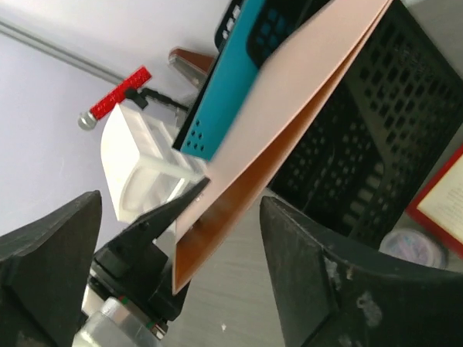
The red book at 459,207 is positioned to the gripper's right.
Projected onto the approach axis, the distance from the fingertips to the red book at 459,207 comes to 14.0 cm.
